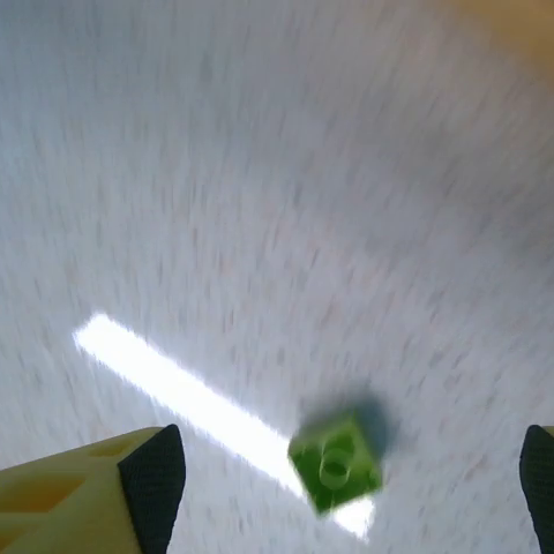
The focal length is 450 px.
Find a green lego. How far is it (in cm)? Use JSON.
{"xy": [332, 458], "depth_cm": 19.0}
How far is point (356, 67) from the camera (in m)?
0.199
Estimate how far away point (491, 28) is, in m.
0.193
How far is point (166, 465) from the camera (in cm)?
8.5
